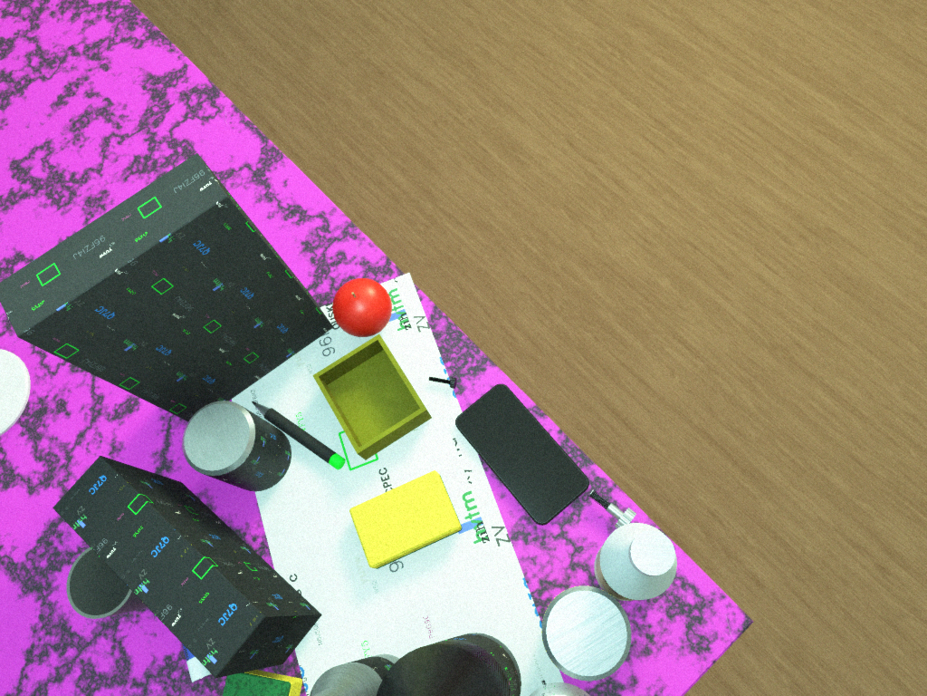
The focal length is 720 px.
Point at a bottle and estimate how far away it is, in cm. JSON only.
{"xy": [635, 563], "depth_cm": 50.0}
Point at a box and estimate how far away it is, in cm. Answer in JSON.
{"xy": [167, 296], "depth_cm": 62.4}
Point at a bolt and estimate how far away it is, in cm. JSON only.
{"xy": [614, 510], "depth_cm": 72.0}
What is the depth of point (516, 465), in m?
0.755
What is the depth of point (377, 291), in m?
0.793
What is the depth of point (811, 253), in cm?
173.2
